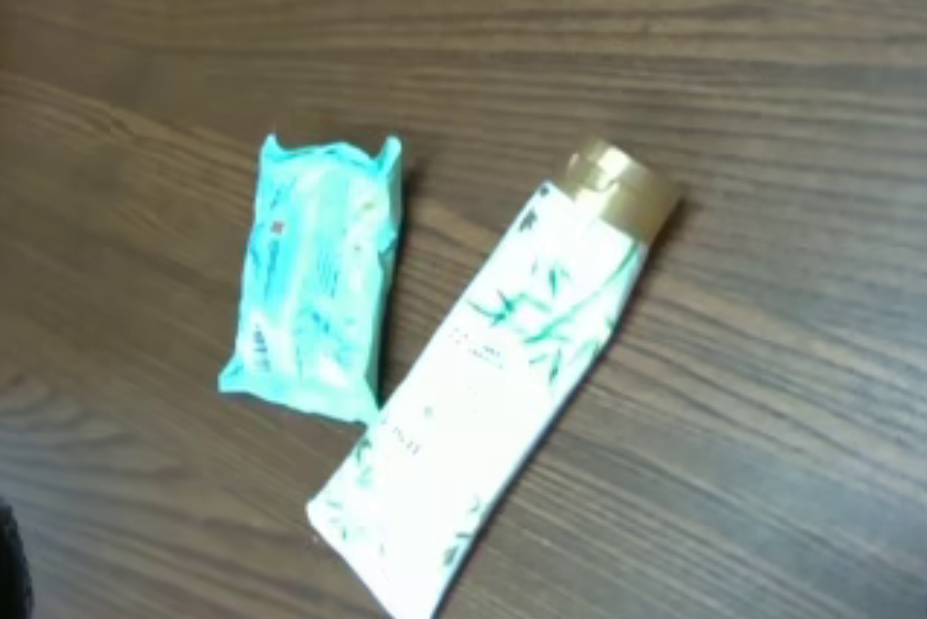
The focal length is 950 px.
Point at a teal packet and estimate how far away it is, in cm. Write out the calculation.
Position in the image: (329, 199)
Endpoints: (296, 409), (328, 146)
Apparent size = sqrt((328 - 296)^2 + (409 - 146)^2) = 265 px
Real size: about 12.1 cm
Distance = focal length * real size / apparent size = 950 * 12.1 / 265 = 43.4 cm
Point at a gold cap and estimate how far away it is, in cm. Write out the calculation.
Position in the image: (614, 187)
Endpoints: (570, 159), (666, 219)
Apparent size = sqrt((666 - 570)^2 + (219 - 159)^2) = 113 px
Real size: about 4.4 cm
Distance = focal length * real size / apparent size = 950 * 4.4 / 113 = 37.0 cm
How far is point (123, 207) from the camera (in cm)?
53.7
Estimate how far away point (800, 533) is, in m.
0.337
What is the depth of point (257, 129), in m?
0.508
